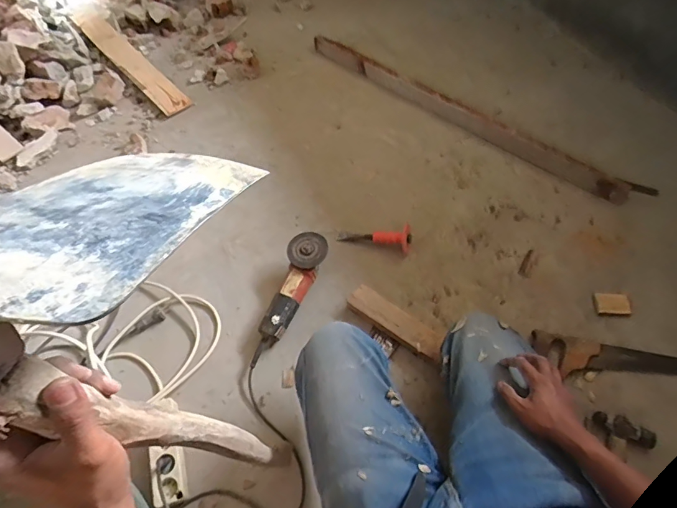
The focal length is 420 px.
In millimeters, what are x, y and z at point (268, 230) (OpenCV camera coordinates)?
(-193, -67, 1159)

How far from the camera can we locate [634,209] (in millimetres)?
1147

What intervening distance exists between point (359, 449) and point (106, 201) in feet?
1.563

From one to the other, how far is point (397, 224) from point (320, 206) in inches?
8.79

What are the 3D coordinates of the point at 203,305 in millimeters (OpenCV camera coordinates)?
(-334, 129, 1049)

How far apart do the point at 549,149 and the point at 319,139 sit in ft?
2.182

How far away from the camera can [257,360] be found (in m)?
0.973

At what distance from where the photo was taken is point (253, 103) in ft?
4.874

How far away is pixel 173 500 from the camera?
0.806 meters

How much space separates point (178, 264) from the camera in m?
1.103

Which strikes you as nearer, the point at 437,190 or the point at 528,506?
the point at 528,506

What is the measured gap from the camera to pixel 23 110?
1.418m

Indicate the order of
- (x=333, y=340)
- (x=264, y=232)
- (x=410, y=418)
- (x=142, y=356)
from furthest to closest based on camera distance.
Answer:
(x=264, y=232) → (x=142, y=356) → (x=333, y=340) → (x=410, y=418)

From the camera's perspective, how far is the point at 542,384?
616 millimetres

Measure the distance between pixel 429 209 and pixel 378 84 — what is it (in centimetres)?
54.1

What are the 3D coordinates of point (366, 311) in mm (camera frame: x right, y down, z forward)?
(66, 136, 985)

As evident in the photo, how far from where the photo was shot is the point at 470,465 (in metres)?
0.557

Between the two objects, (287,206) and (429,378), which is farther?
(287,206)

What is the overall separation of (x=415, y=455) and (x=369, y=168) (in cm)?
85.0

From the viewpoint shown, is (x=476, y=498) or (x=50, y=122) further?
(x=50, y=122)

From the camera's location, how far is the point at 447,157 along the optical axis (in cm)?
125.7

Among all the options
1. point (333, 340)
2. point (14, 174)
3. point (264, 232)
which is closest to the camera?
point (333, 340)

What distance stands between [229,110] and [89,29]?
0.714 metres
